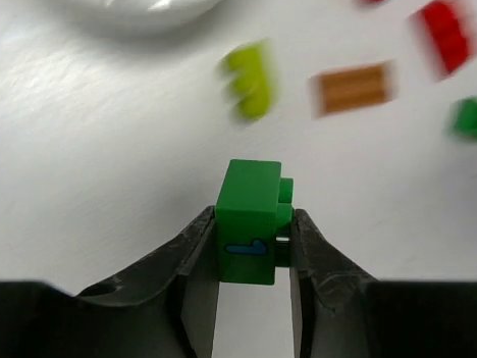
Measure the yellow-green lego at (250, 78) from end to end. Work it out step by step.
Physical size ≈ 4.6 cm
Endpoints: (244, 46), (258, 118)
Size in pixels = sqrt((258 - 244)^2 + (118 - 46)^2) = 73 px
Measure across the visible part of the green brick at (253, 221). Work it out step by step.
Physical size ≈ 4.2 cm
Endpoints: (250, 282), (256, 161)
Size in pixels = sqrt((256 - 250)^2 + (282 - 161)^2) = 121 px
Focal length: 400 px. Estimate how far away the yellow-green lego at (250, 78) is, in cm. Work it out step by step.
Depth = focal length * physical size / size in pixels = 400 * 4.6 / 73 = 25.2 cm
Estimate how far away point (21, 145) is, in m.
0.243
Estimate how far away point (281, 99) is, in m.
0.296
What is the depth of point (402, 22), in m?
0.322
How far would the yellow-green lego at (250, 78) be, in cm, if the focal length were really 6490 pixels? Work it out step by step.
Depth = focal length * physical size / size in pixels = 6490 * 4.6 / 73 = 409.0 cm
